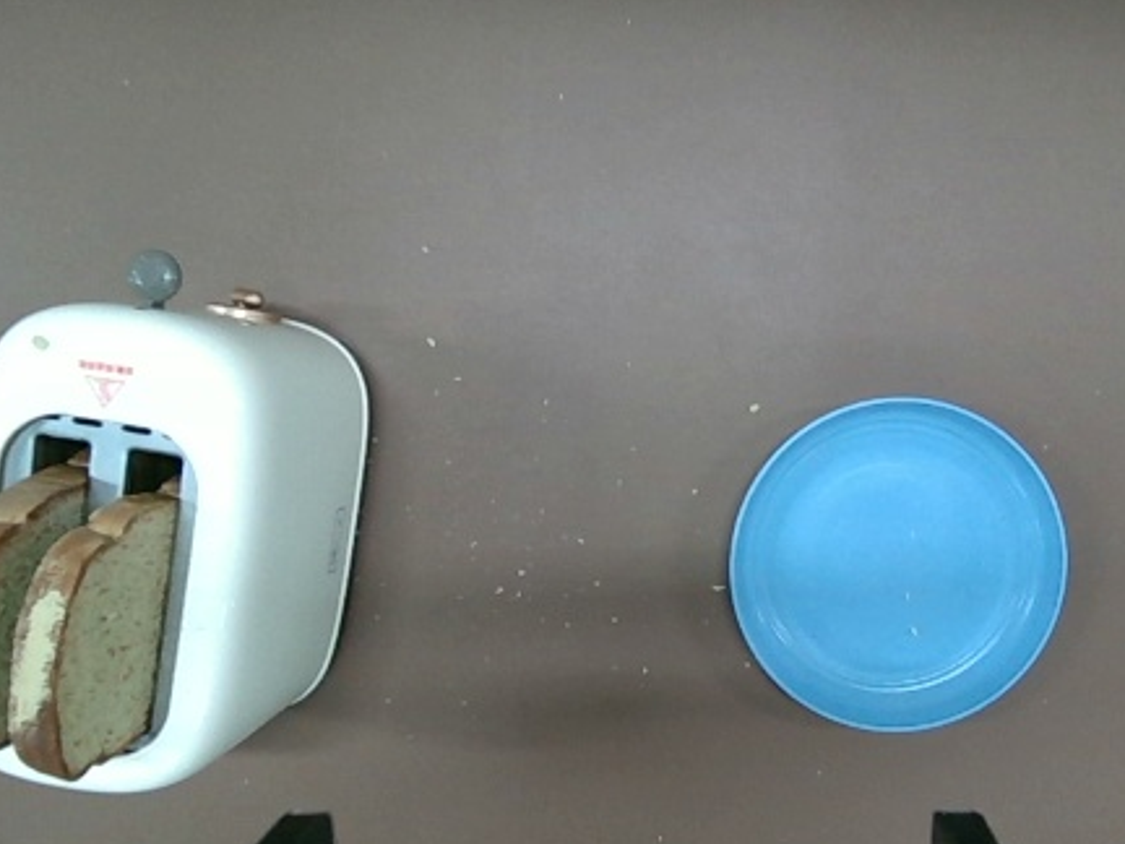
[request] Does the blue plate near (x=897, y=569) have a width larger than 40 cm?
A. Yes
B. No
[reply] B
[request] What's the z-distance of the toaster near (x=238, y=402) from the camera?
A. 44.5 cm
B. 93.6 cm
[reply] A
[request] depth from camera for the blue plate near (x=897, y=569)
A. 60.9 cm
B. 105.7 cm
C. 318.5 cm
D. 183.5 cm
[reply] A
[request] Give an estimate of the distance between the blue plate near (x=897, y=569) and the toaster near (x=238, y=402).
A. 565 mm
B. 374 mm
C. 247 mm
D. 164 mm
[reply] B
